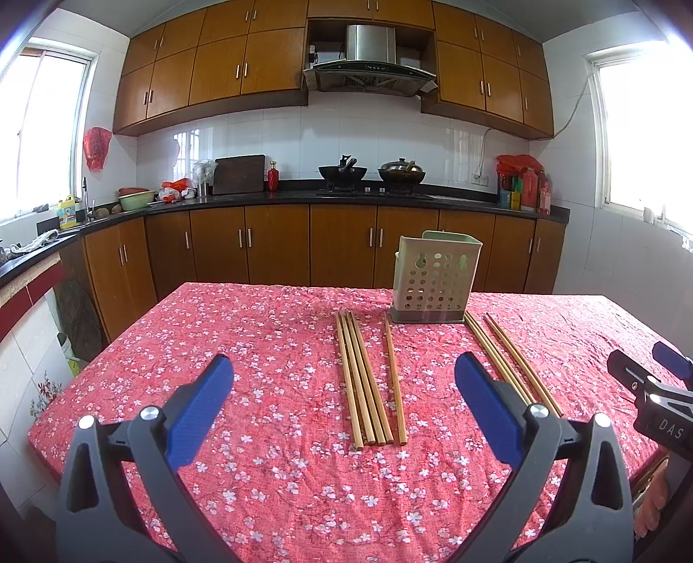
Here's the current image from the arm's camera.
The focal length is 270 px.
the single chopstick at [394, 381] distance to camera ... 11.5 in
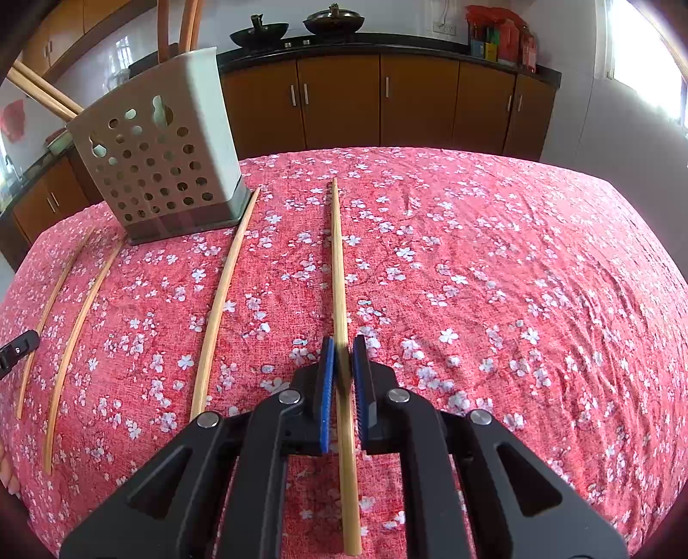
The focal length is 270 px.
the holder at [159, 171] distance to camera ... 6.0 in
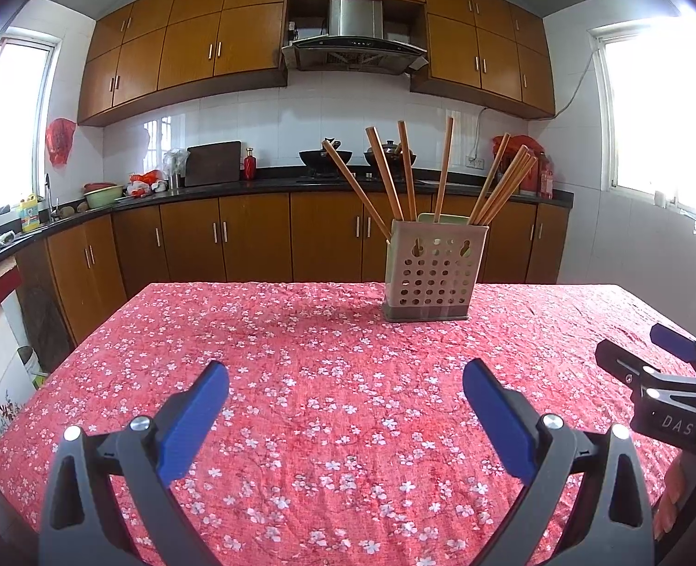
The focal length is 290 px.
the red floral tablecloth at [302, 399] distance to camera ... 9.9 in
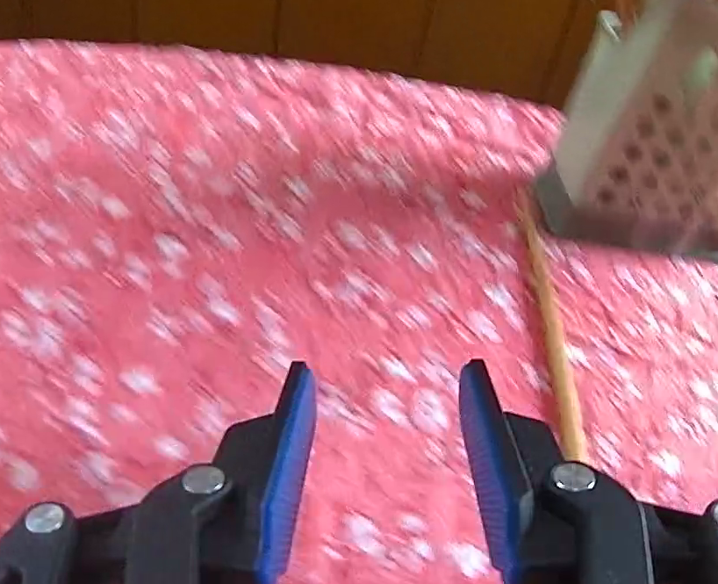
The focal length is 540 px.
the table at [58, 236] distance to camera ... 8.3 in
